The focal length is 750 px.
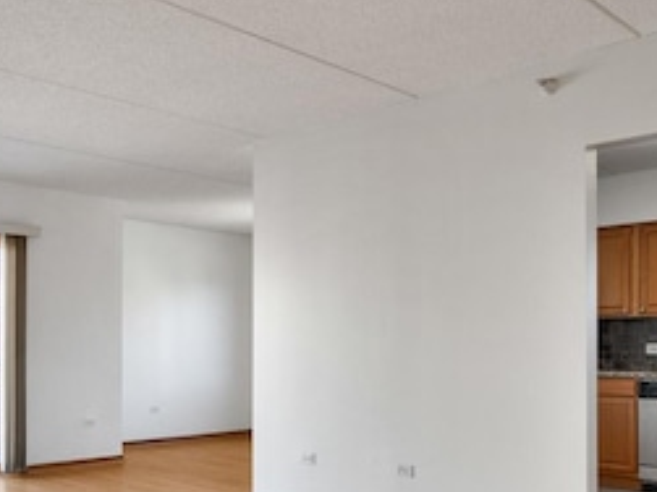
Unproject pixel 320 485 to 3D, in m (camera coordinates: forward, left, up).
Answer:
(4.89, 0.06, -1.61)

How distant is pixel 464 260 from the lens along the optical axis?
440 cm

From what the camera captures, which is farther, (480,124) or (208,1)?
(480,124)

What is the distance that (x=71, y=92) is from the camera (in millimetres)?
4407

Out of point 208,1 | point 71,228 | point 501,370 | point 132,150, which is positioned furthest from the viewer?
point 71,228

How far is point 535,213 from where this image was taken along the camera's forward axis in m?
4.17

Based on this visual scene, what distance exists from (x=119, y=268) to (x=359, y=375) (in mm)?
3770

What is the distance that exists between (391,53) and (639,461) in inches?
162

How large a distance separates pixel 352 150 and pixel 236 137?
0.88m

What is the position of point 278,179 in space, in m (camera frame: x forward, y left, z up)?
(5.48, 0.38, 0.45)

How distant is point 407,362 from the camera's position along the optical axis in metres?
4.57

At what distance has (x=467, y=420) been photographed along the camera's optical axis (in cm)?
425

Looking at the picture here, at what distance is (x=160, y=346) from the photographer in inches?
360

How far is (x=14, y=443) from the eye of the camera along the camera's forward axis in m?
6.53

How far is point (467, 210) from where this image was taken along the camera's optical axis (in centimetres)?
443

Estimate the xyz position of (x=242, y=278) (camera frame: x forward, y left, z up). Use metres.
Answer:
(10.33, 1.22, -0.47)

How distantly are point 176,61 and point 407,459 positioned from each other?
8.56 ft

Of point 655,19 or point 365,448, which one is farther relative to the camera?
point 365,448

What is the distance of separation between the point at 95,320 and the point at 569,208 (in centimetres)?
497

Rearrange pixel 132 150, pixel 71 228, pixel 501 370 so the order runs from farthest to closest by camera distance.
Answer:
pixel 71 228 → pixel 132 150 → pixel 501 370

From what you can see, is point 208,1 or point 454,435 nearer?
point 208,1

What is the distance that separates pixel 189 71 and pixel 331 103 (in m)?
0.96

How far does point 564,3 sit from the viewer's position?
350cm
